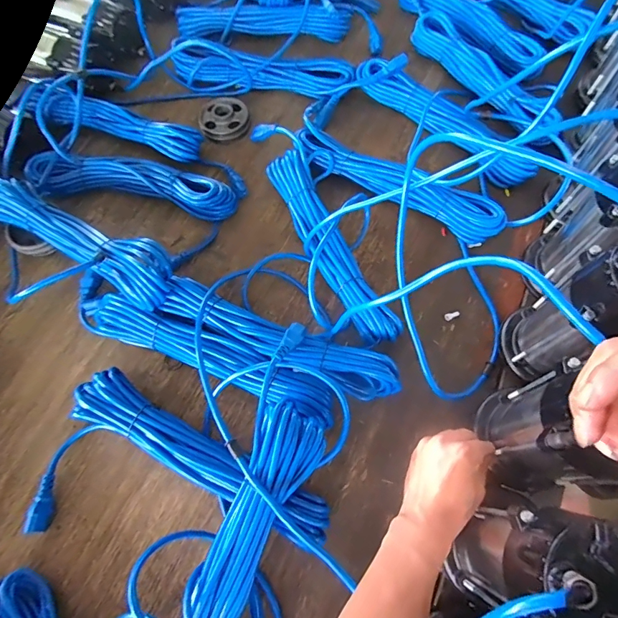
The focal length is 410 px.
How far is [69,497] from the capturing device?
51.8 cm

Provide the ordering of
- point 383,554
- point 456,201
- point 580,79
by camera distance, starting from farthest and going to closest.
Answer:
point 580,79
point 456,201
point 383,554

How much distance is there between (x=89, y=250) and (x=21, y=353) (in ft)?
0.637

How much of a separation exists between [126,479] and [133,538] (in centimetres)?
6.9

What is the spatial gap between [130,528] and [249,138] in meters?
0.632

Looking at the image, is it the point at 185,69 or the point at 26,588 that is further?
the point at 185,69

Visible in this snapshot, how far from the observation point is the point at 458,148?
0.701 meters

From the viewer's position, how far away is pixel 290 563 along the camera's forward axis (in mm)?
477

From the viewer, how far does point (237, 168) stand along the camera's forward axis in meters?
0.707

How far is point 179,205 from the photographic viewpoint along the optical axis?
2.133 feet

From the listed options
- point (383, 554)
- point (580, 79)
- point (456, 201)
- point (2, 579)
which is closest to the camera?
point (383, 554)

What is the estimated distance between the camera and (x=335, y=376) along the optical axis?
20.17 inches

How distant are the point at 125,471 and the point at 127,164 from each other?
1.549ft

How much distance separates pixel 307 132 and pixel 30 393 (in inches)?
22.45

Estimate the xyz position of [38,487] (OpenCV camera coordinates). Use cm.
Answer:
(-33.5, 22.1, 50.2)

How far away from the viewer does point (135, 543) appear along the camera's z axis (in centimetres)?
49.0

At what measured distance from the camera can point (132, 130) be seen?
710mm

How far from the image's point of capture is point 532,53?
0.726m

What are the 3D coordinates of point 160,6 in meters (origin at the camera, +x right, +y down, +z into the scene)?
(-0.305, -0.623, 0.835)

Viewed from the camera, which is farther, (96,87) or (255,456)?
(96,87)

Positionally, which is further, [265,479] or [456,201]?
[456,201]

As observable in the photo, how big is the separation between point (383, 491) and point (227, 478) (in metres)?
0.190

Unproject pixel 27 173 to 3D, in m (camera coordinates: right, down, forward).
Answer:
(-0.464, -0.224, 0.667)
